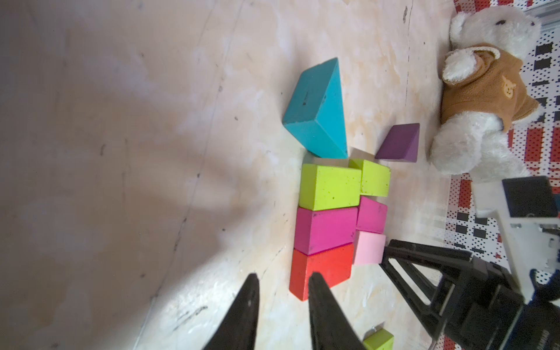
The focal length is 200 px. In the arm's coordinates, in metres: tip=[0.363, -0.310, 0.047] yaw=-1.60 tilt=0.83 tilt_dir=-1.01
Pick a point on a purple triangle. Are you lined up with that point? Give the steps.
Purple triangle: at (400, 142)
Going straight down, the gripper lands at: (247, 260)
Gap right in the picture ≈ 0.176 m
Gap up in the picture ≈ 0.075 m
Picture right, in the arm's axes = (cos(yaw), sin(yaw)) = (cos(-1.60), sin(-1.60)) = (-0.029, -1.000)
Picture up, in the arm's axes = (-sin(yaw), cos(yaw)) = (1.000, -0.029)
Move = gap right · picture right + gap up · picture up = 0.176 · (-0.029, -1.000) + 0.075 · (1.000, -0.029) = (0.070, -0.178) m
Target = tip + move = (0.363, -0.310) + (0.070, -0.178) = (0.433, -0.488) m
Length of the move = √(0.070² + (-0.178)²) = 0.191 m
Lined up (within 0.02 m)? 0.191 ≥ 0.02, so no
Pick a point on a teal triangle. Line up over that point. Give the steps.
Teal triangle: at (318, 108)
Going straight down, the gripper lands at: (247, 260)
Gap right in the picture ≈ 0.026 m
Gap up in the picture ≈ 0.082 m
Picture right, in the arm's axes = (cos(yaw), sin(yaw)) = (cos(-1.60), sin(-1.60)) = (-0.029, -1.000)
Picture up, in the arm's axes = (-sin(yaw), cos(yaw)) = (1.000, -0.029)
Move = gap right · picture right + gap up · picture up = 0.026 · (-0.029, -1.000) + 0.082 · (1.000, -0.029) = (0.081, -0.028) m
Target = tip + move = (0.363, -0.310) + (0.081, -0.028) = (0.444, -0.338) m
Length of the move = √(0.081² + (-0.028)²) = 0.086 m
Already lined up (within 0.02 m)? 0.086 ≥ 0.02, so no
